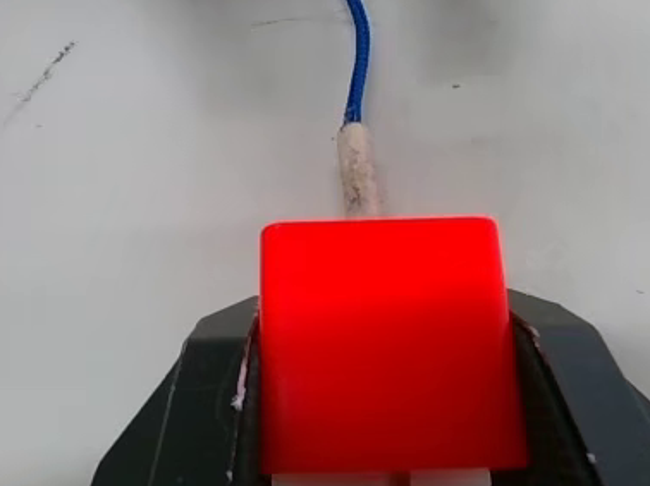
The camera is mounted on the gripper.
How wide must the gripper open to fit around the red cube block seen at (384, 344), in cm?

2.9 centimetres

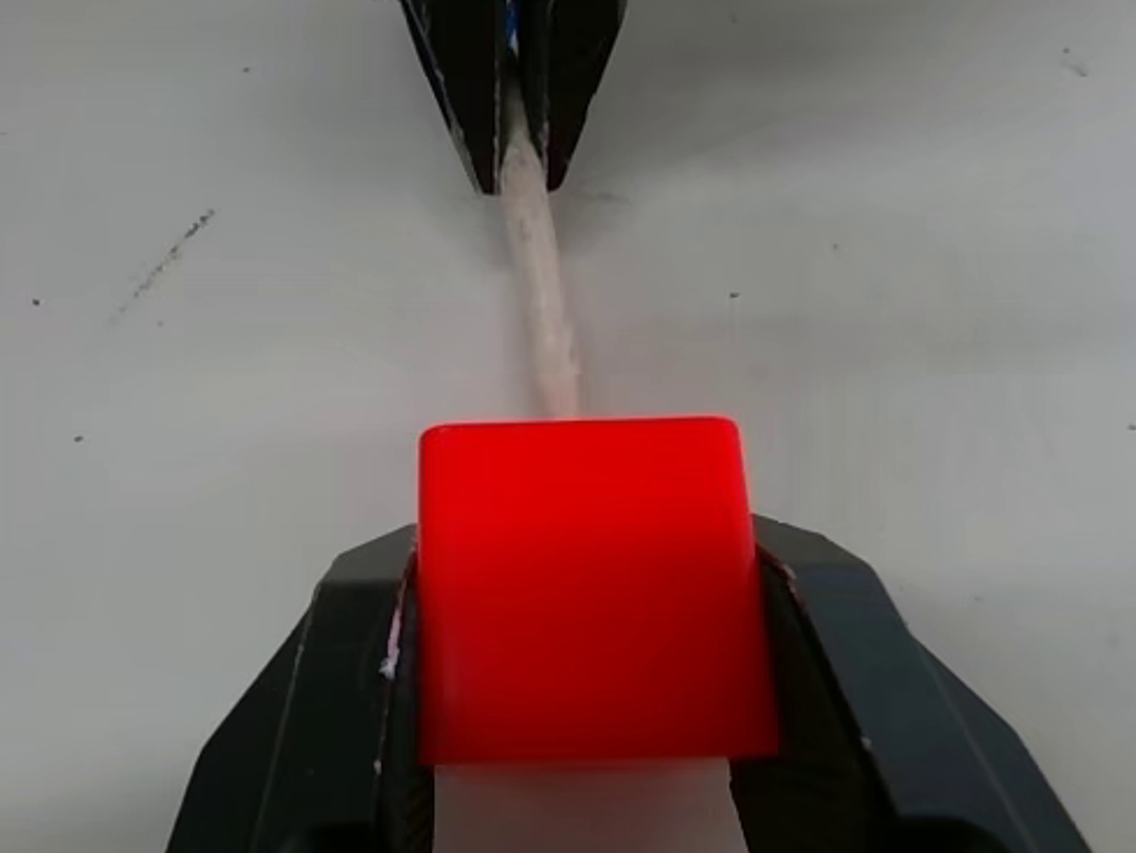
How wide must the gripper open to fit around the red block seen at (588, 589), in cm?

2.9 centimetres

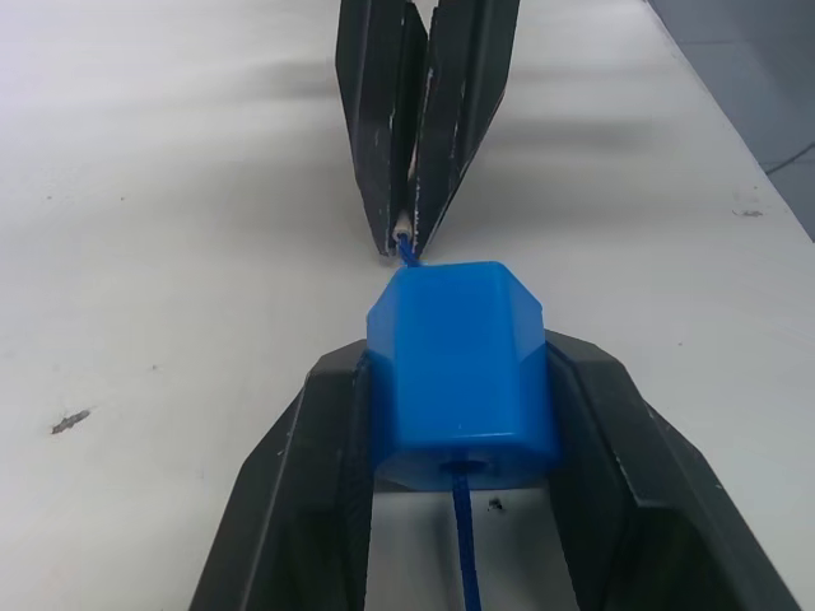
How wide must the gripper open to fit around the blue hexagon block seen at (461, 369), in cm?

2.8 centimetres

